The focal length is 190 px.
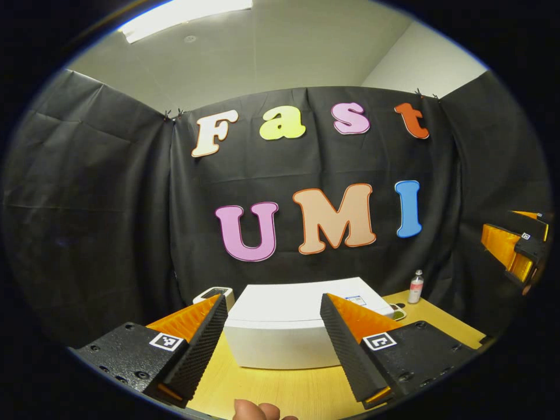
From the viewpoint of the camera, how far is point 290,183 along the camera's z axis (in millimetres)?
794

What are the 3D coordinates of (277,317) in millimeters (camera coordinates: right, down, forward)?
(-4, 272, 352)

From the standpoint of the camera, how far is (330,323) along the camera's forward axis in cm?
11.5

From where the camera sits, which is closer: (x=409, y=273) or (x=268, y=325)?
(x=268, y=325)

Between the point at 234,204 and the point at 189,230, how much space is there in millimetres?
281

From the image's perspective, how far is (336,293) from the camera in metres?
0.452

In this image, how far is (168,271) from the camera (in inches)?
31.22

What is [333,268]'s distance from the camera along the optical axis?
72.5cm

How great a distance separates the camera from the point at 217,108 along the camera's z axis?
0.900 metres

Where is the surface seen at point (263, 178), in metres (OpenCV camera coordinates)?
(-0.073, -0.161, 0.814)

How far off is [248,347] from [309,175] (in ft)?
2.407

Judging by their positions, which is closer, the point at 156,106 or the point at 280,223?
the point at 280,223

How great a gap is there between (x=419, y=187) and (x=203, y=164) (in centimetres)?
107.1

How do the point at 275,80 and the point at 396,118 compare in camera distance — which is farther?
the point at 275,80

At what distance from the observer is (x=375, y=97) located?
774 millimetres

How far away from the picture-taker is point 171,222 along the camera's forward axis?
842 mm

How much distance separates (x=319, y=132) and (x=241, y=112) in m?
0.443
